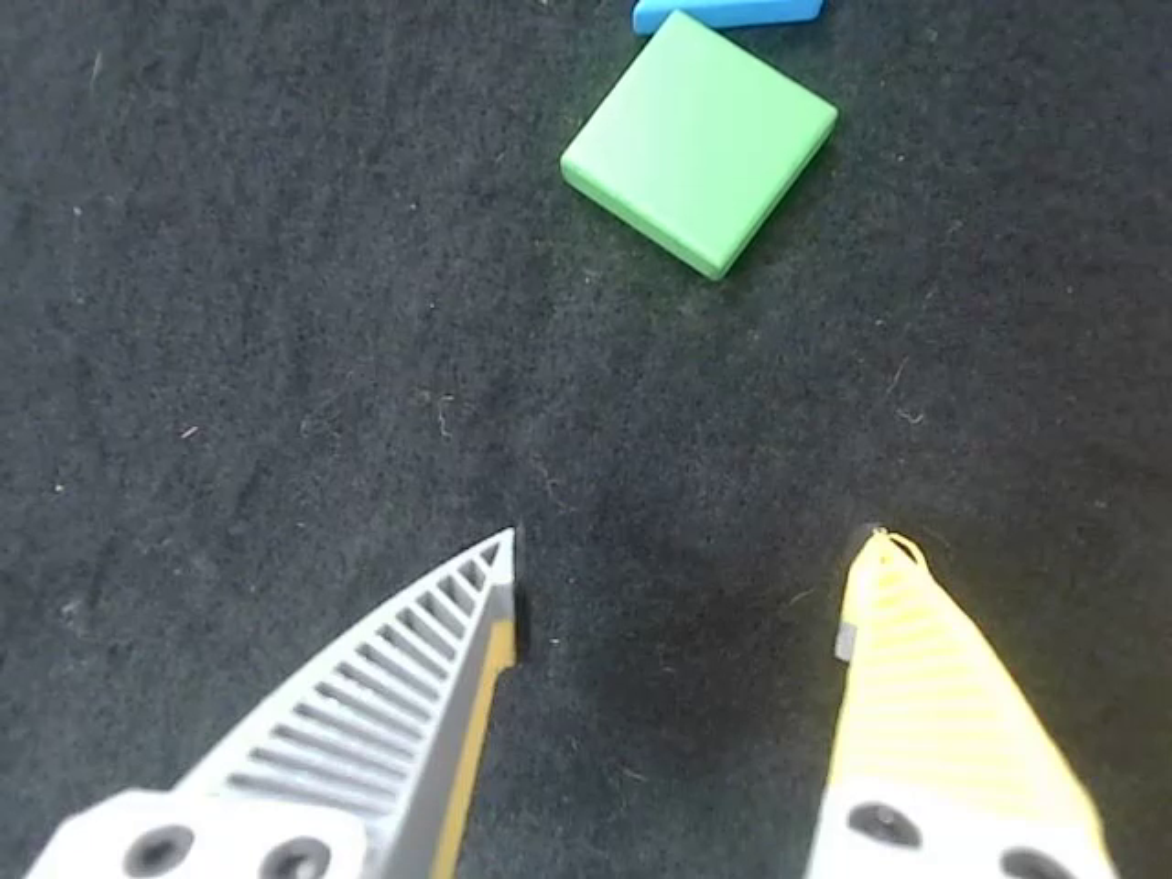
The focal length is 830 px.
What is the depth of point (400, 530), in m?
0.151
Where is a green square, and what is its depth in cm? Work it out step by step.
Position in the image: (700, 140)
Edges: (634, 227), (758, 59)
Size in the image = sqrt((758 - 634)^2 + (227 - 59)^2) = 209 px
Actual size: about 3.6 cm
Distance from the camera = focal length * actual size / size in the image = 830 * 3.6 / 209 = 14.3 cm
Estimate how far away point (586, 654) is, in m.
0.145
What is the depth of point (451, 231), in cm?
15.8
